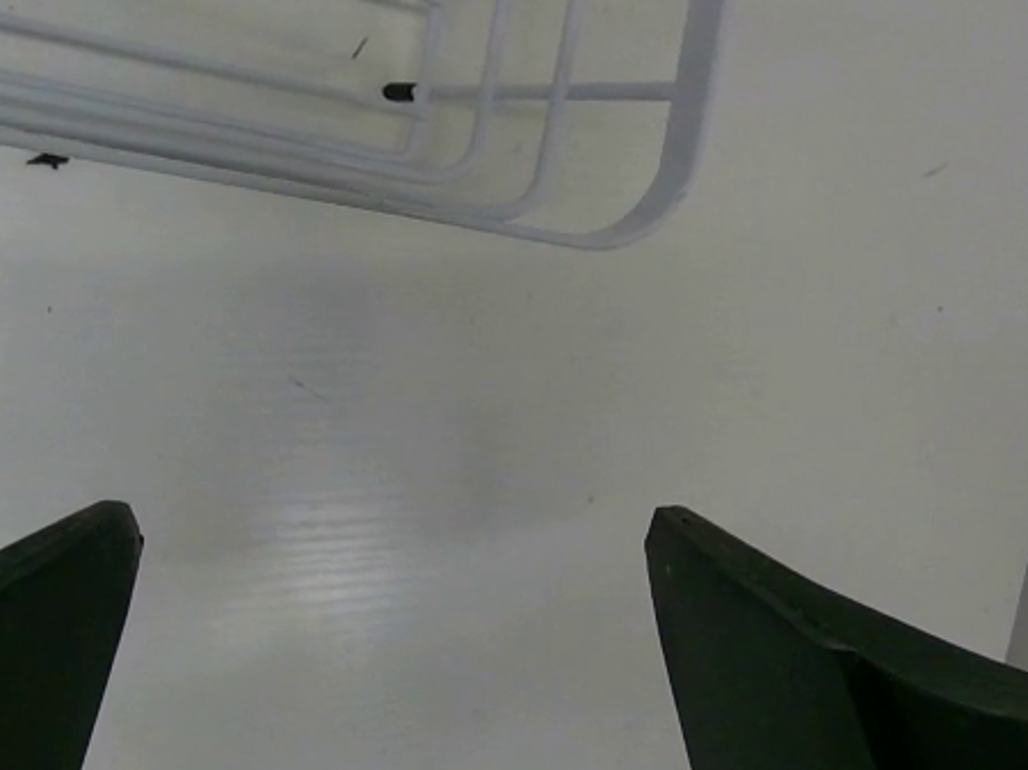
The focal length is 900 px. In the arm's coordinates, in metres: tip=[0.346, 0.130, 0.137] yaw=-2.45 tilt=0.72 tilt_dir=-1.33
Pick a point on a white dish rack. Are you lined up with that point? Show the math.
White dish rack: pixel (396, 39)
Going straight down, the gripper lands at: (254, 381)
Error right in the picture: about 0.044 m
Error up in the picture: about 0.095 m
Picture right, in the arm's axes = (cos(yaw), sin(yaw)) = (cos(-2.45), sin(-2.45)) = (-0.770, -0.638)
Picture up, in the arm's axes = (-sin(yaw), cos(yaw)) = (0.638, -0.770)
Move = error right * picture right + error up * picture up = 0.044 * (-0.770, -0.638) + 0.095 * (0.638, -0.770) = (0.027, -0.101) m
Goal = tip + move = (0.346, 0.130) + (0.027, -0.101) = (0.373, 0.029) m
Length of the move = sqrt(0.027^2 + (-0.101)^2) = 0.105 m
Lined up (within 0.02 m)? 0.105 >= 0.02, so no
